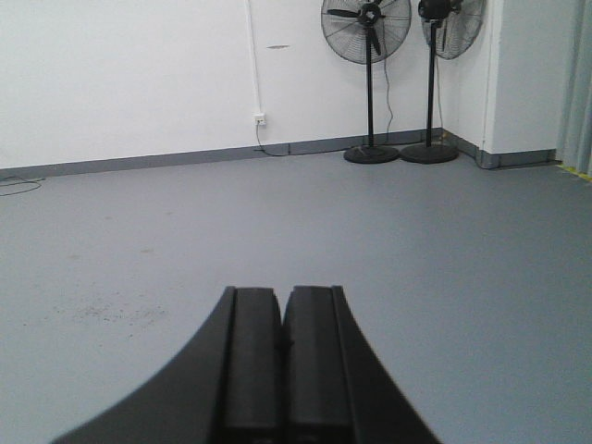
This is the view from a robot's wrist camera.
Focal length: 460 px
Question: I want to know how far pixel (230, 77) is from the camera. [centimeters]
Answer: 326 centimeters

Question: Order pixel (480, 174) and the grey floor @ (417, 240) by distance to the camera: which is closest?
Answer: The grey floor @ (417, 240)

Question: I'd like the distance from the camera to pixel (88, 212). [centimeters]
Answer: 275 centimeters

